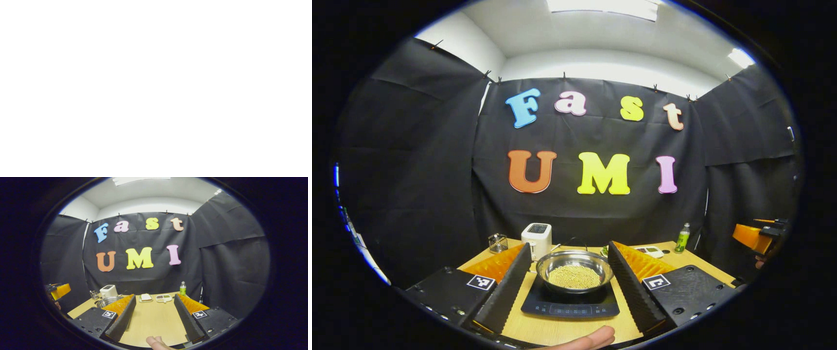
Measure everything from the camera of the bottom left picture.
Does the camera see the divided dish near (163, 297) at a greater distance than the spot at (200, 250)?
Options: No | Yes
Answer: No
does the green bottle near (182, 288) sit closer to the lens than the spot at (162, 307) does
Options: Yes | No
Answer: No
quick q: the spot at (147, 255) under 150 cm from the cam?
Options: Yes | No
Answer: Yes
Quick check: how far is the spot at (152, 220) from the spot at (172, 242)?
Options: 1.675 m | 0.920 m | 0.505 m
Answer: 0.505 m
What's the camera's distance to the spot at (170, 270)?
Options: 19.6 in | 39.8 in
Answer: 39.8 in
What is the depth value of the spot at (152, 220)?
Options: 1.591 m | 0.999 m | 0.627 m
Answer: 0.999 m
